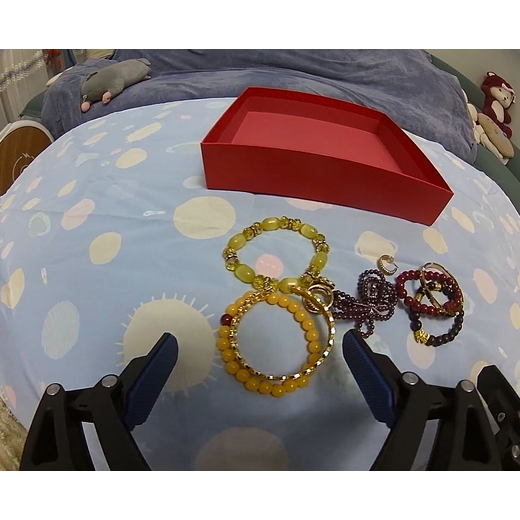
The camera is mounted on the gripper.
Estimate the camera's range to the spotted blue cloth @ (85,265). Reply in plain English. From where the picture was taken, the spotted blue cloth @ (85,265) is about 14.8 centimetres away.
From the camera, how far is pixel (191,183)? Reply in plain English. The image puts pixel (191,183) at a depth of 20.8 centimetres.
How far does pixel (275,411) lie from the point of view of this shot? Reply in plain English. Pixel (275,411) appears at a camera distance of 10.3 centimetres.
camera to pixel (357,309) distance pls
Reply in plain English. By my estimate, pixel (357,309) is 12.8 centimetres from the camera.
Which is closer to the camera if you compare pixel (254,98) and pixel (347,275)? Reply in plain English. Between pixel (254,98) and pixel (347,275), the one closer to the camera is pixel (347,275).
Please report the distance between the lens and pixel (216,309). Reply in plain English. The scene depth at pixel (216,309) is 13.7 centimetres.
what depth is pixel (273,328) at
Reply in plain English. Pixel (273,328) has a depth from the camera of 13.2 centimetres.
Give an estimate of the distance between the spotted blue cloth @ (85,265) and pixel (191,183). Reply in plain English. A straight line from the spotted blue cloth @ (85,265) to pixel (191,183) would be 12.7 centimetres long.
